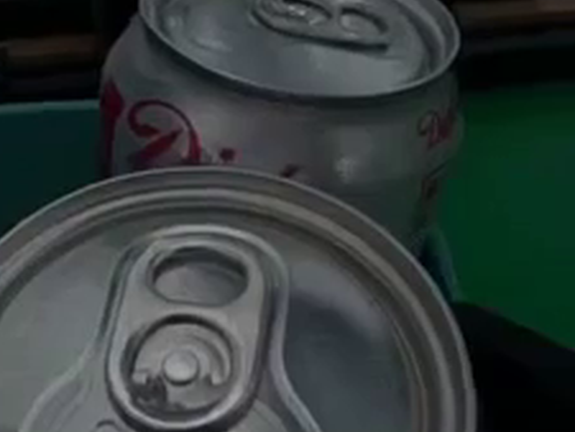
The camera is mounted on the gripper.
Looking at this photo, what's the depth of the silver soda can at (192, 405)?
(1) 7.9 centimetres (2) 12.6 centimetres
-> (1)
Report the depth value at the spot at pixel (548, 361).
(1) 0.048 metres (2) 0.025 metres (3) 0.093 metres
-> (3)
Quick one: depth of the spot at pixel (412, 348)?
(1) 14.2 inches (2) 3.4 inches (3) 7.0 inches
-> (2)
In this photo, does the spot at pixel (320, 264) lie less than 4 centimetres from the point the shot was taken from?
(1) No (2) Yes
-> (1)
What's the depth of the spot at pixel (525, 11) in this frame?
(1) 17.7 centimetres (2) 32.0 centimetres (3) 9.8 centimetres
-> (2)
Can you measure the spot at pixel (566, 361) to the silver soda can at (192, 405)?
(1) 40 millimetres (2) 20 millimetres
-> (1)
